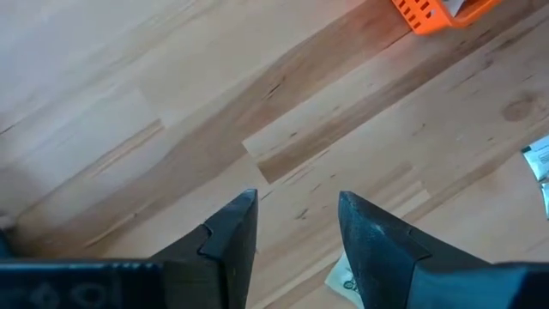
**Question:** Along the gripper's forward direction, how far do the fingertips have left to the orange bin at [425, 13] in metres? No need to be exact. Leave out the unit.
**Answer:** 0.13

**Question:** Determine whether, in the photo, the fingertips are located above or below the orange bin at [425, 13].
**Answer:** below

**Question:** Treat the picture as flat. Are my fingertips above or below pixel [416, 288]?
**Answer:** above

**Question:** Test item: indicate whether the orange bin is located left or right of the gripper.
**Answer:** right

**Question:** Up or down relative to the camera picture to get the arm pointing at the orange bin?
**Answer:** up

